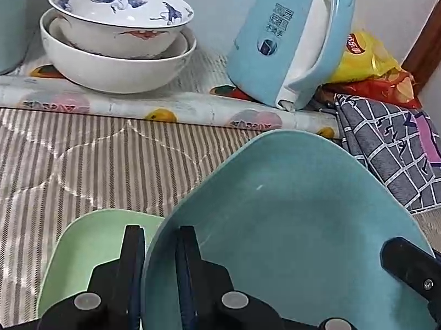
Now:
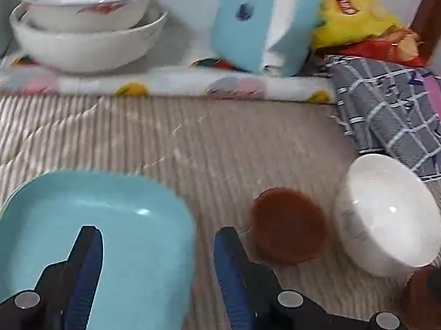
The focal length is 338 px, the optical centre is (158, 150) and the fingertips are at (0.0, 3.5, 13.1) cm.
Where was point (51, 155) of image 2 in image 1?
[85, 179]
